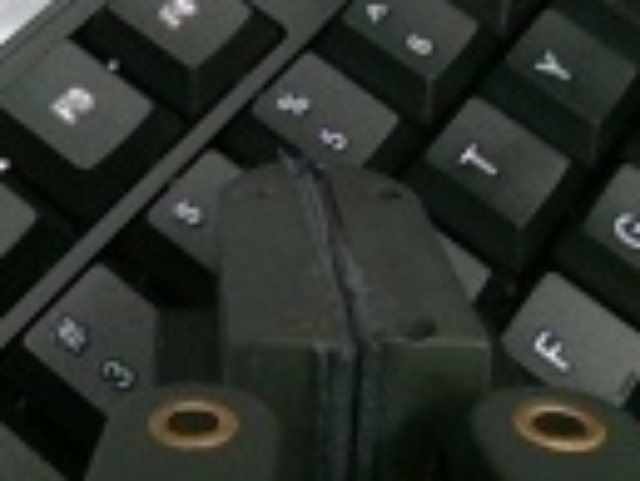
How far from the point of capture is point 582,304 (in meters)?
0.124

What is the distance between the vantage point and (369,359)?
3.04 inches

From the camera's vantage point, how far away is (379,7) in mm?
137

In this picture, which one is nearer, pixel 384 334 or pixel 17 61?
pixel 384 334

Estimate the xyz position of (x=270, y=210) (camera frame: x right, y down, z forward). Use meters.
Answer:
(-0.005, -0.003, 0.095)

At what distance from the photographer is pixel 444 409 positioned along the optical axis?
7.9cm

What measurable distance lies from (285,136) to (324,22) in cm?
2.2

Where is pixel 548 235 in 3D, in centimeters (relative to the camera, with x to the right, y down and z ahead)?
(2.7, -0.1, 13.2)

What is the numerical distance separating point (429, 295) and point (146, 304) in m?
0.039

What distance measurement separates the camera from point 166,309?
0.112 m

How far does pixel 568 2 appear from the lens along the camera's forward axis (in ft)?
0.482

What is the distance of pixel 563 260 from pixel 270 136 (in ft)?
0.120

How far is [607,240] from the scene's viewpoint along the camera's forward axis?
129 mm

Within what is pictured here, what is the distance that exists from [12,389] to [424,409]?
50mm

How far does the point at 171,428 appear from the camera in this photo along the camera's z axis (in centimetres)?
7.0

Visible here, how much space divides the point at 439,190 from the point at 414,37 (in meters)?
0.021

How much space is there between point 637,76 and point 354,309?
7.7cm

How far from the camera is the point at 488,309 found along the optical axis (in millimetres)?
124

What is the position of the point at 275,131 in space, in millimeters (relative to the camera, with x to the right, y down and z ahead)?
(-5, -13, 125)

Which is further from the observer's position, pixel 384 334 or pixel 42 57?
pixel 42 57
